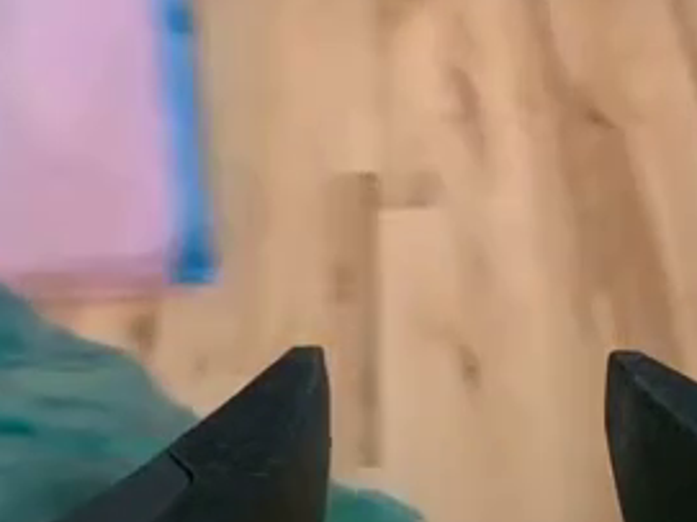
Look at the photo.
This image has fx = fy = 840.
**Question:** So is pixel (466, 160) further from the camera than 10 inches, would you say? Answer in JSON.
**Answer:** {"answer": true}

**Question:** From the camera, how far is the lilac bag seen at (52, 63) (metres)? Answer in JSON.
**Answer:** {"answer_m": 0.581}

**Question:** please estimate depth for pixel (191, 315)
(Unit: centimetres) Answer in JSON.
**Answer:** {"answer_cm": 50.0}

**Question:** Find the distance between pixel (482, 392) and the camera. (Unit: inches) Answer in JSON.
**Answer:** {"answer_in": 17.9}

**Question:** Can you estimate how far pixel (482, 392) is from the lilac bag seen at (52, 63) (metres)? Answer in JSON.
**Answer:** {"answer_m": 0.366}

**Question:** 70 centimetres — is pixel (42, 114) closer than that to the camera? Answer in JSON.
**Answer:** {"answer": true}

